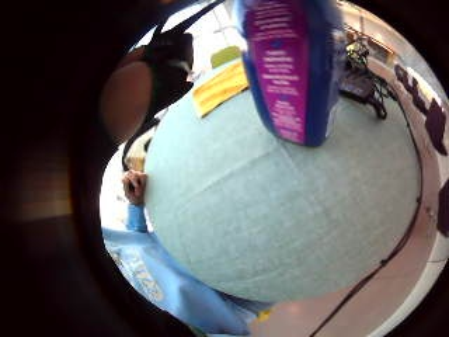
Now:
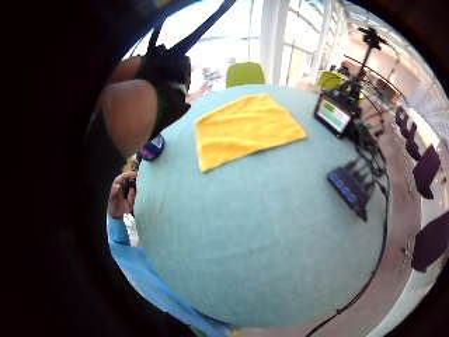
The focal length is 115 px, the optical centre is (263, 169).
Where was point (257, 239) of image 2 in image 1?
[258, 146]
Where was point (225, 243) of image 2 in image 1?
[223, 163]
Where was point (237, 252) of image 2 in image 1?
[237, 167]
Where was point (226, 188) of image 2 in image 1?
[223, 118]
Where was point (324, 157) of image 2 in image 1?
hidden
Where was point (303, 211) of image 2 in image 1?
hidden
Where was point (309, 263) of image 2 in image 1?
[332, 165]
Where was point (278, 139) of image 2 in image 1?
hidden
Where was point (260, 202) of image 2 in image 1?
[257, 116]
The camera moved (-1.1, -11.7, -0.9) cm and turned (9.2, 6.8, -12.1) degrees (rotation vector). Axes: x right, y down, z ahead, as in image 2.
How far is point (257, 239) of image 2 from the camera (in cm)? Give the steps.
Same point in image 1: (258, 146)
Lens distortion: too large to triangulate
Depth: about 15.9 cm
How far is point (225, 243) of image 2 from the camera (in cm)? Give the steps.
Same point in image 1: (223, 163)
Lens distortion: too large to triangulate
Depth: about 15.4 cm
